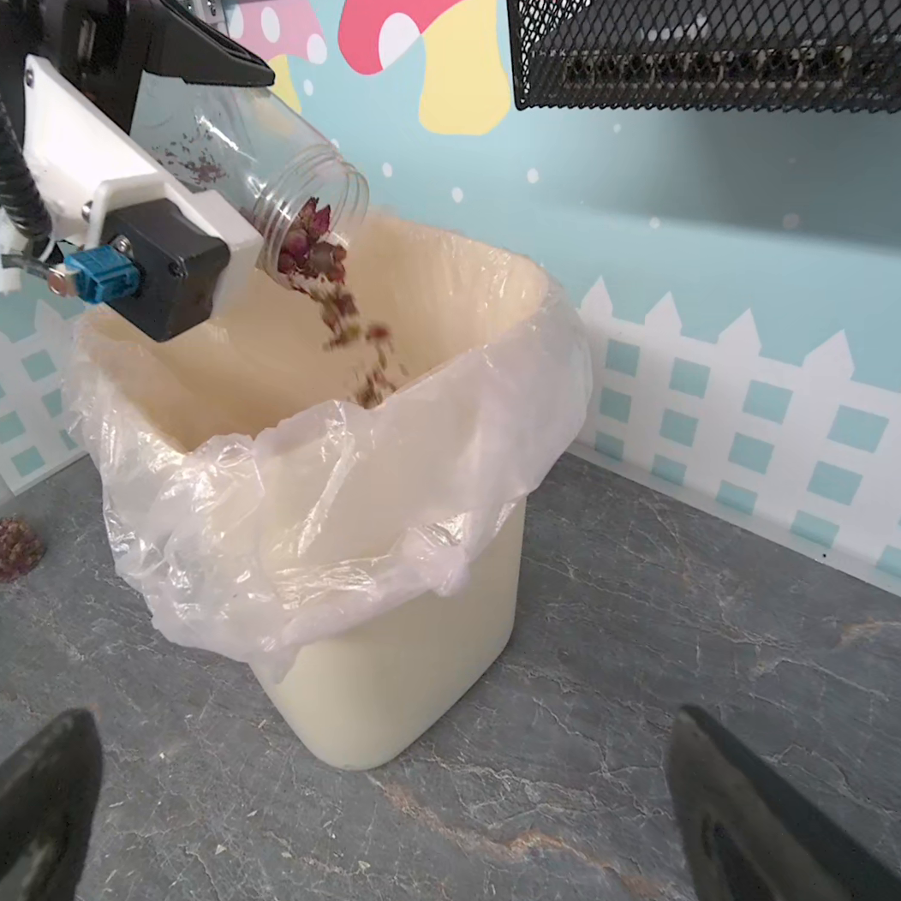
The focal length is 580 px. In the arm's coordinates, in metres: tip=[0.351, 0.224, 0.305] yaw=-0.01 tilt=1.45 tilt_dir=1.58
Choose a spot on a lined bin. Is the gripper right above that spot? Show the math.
Lined bin: at (377, 695)
Where the gripper would land: below the picture
Gap right in the picture: about -0.029 m
Gap up in the picture: about 0.136 m
Picture right, in the arm's axes = (cos(yaw), sin(yaw)) = (cos(-0.01), sin(-0.01)) = (1.000, -0.010)
Picture up, in the arm's axes = (-sin(yaw), cos(yaw)) = (0.010, 1.000)
Move = gap right * picture right + gap up * picture up = -0.029 * (1.000, -0.010) + 0.136 * (0.010, 1.000) = (-0.028, 0.136) m
New position = tip + move = (0.351, 0.224) + (-0.028, 0.136) = (0.323, 0.360) m
Length of the move = sqrt((-0.028)^2 + 0.136^2) = 0.139 m
Lined up (within 0.02 m)? 0.139 >= 0.02, so no
